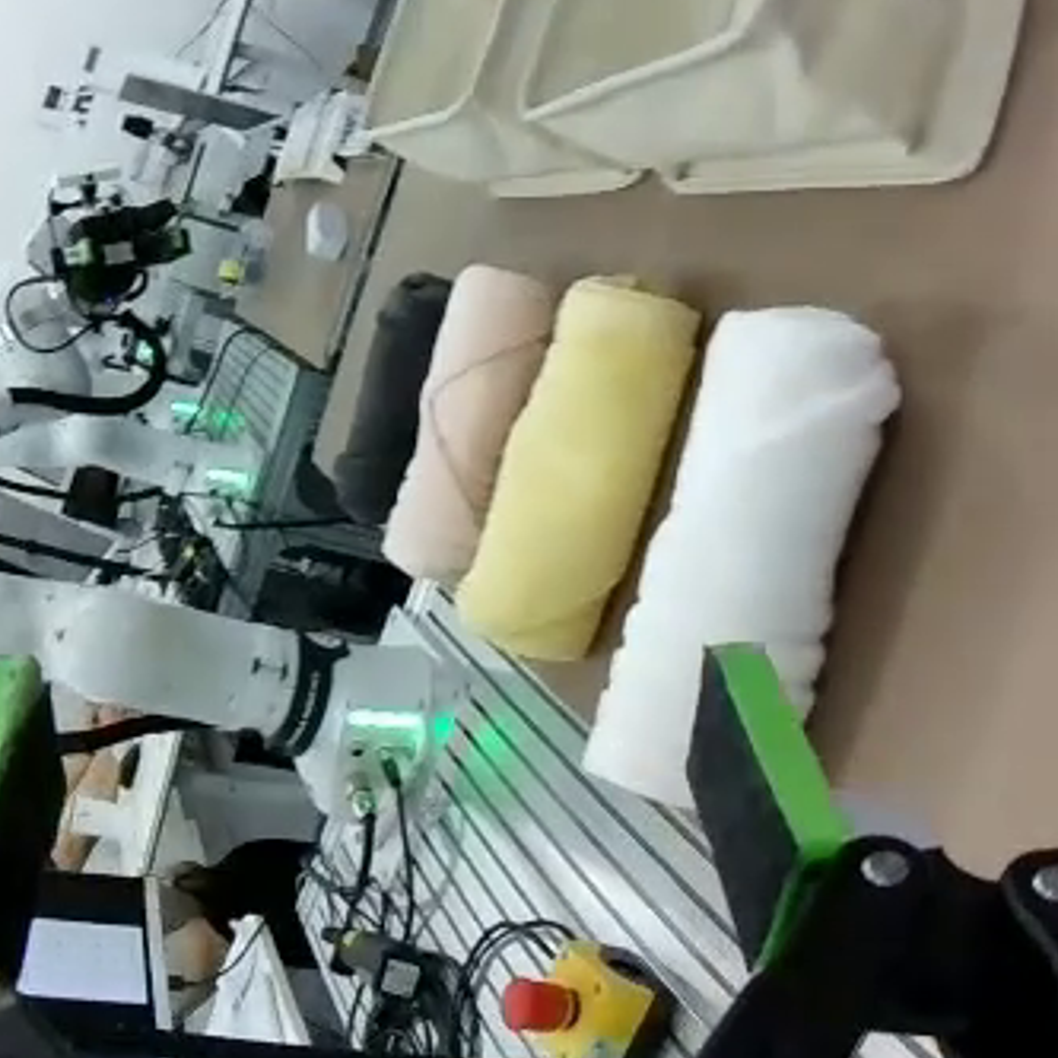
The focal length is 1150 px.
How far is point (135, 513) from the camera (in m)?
2.875
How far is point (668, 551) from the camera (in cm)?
47.1
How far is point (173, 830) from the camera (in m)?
2.286
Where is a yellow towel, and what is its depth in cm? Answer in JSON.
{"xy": [583, 459], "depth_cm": 61.5}
